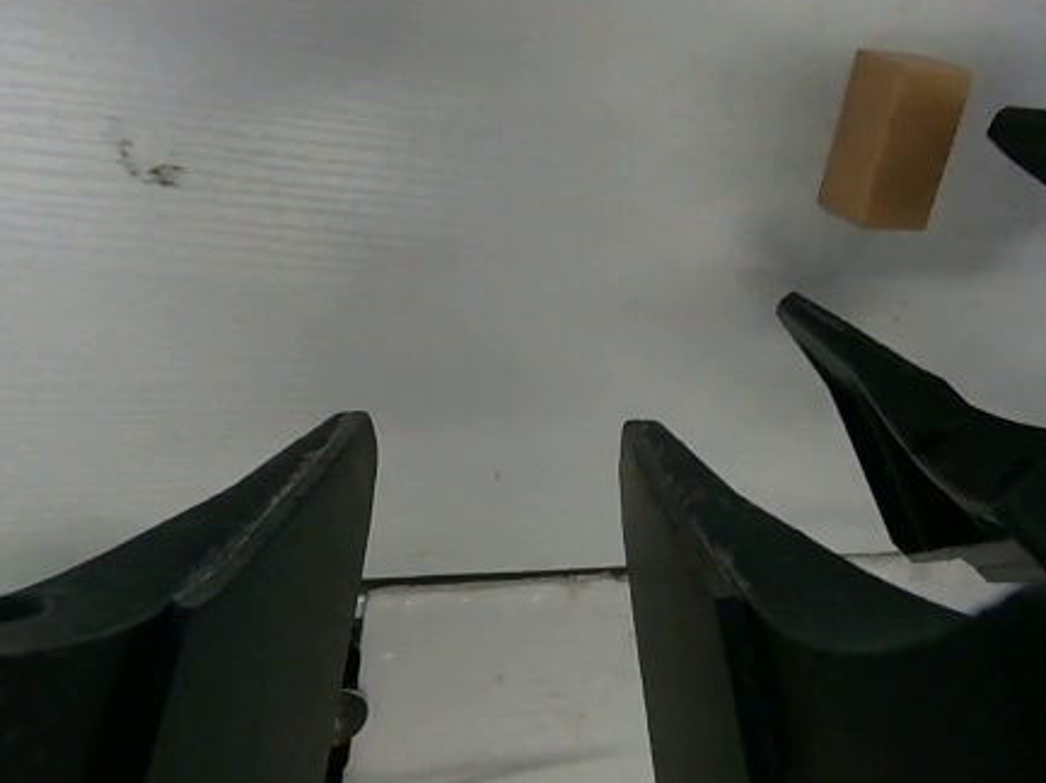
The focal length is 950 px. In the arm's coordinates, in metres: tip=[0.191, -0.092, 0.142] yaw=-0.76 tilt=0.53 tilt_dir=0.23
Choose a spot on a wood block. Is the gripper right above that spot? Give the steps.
Wood block: pixel (904, 107)
Spot straight below the gripper: (366, 194)
Gap right in the image ≈ 0.152 m
Gap up in the image ≈ 0.020 m
Image right, in the arm's axes = (cos(yaw), sin(yaw)) = (cos(-0.76), sin(-0.76)) = (0.725, -0.689)
Image up, in the arm's axes = (-sin(yaw), cos(yaw)) = (0.689, 0.725)
Move = gap right × image right + gap up × image up = 0.152 × (0.725, -0.689) + 0.020 × (0.689, 0.725) = (0.124, -0.090) m
Target = tip + move = (0.191, -0.092) + (0.124, -0.090) = (0.315, -0.182) m
Distance to move = √(0.124² + (-0.090)²) = 0.153 m
Lined up (within 0.02 m)? 0.153 ≥ 0.02, so no
